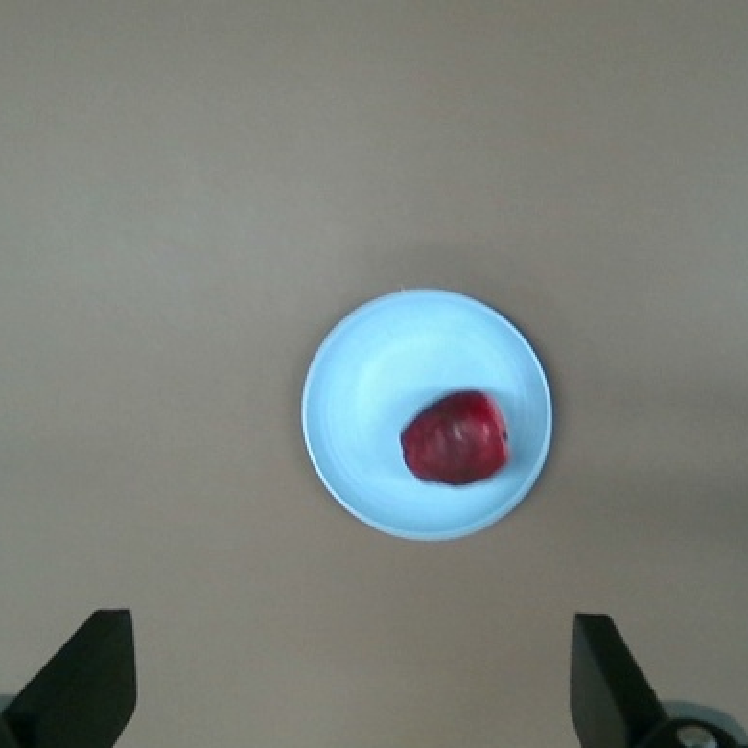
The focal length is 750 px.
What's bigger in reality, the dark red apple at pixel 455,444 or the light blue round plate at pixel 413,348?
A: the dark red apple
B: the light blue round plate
B
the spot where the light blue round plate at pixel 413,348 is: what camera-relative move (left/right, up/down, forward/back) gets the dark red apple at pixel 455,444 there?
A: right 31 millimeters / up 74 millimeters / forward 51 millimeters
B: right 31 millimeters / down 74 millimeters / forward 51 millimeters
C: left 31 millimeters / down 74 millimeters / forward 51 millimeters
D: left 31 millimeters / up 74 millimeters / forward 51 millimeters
D
